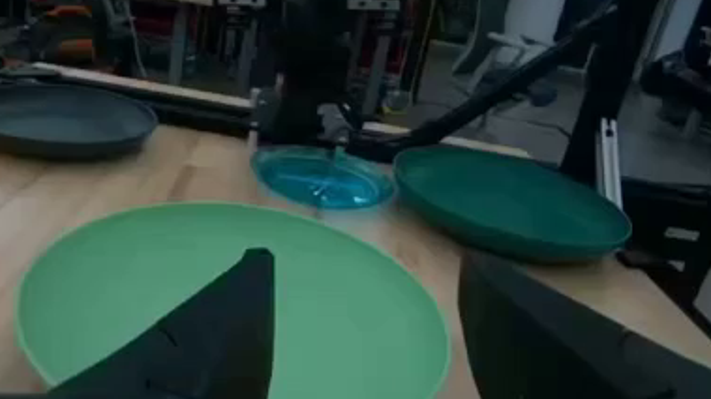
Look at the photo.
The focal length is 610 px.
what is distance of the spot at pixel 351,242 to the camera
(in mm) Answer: 492 millimetres
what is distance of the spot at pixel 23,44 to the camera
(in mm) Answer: 2650 millimetres
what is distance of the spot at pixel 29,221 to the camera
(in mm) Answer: 460 millimetres
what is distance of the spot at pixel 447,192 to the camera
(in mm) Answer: 706 millimetres
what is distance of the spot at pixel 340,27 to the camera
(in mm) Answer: 707 millimetres
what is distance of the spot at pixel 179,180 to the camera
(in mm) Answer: 594 millimetres
